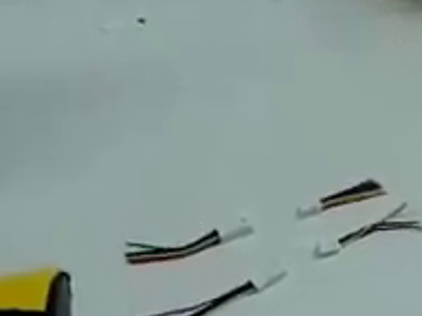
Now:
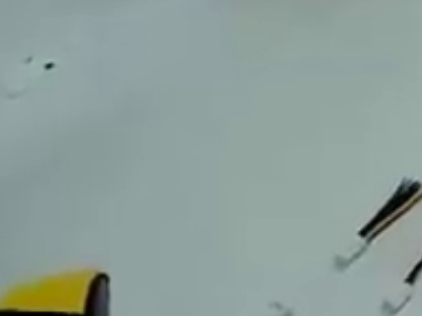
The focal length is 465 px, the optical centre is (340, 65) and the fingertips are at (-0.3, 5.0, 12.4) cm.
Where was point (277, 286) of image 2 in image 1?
[248, 207]
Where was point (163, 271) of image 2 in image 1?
[161, 186]
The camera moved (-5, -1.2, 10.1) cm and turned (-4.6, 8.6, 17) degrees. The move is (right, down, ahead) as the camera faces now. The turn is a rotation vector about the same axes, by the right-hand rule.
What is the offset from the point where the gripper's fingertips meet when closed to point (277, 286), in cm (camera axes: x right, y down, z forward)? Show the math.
Same point in image 1: (248, 207)
Lens distortion: too large to triangulate
Estimated depth ≈ 22.1 cm
Right of the camera ≈ -3.3 cm
Down from the camera ≈ 11.5 cm
From the fingertips = (right, down, depth) − fingertips = (-3.3, 11.5, 22.1) − (-0.3, 5.0, 12.4) = (-3.0, 6.5, 9.7) cm
Would closing now pinch that exact spot? no
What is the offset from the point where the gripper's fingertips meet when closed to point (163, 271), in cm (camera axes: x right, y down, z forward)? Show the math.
Same point in image 1: (161, 186)
Lens distortion: too large to triangulate
Estimated depth ≈ 22.2 cm
Right of the camera ≈ -9.6 cm
Down from the camera ≈ 11.2 cm
From the fingertips = (right, down, depth) − fingertips = (-9.6, 11.2, 22.2) − (-0.3, 5.0, 12.4) = (-9.3, 6.2, 9.8) cm
Would closing now pinch that exact spot? no
